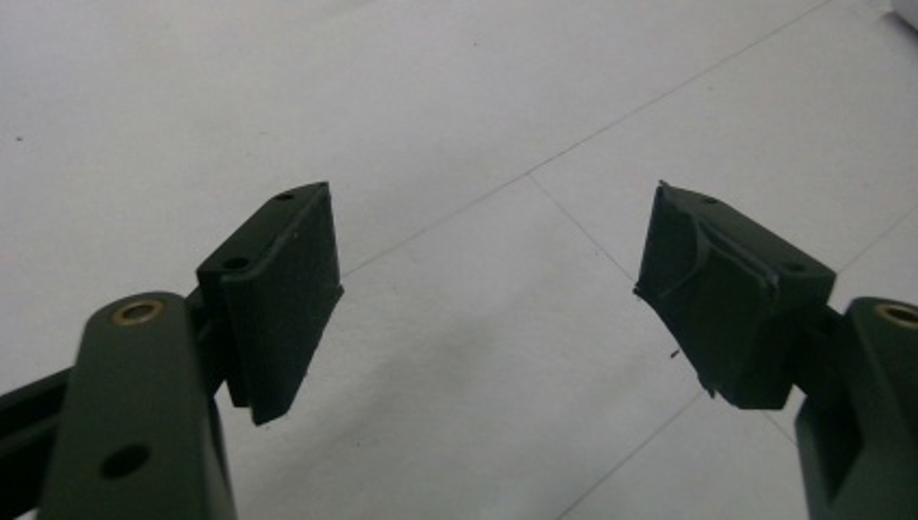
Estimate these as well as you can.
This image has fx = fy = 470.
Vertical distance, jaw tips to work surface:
4.4 centimetres
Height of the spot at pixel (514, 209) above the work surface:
0.0 centimetres
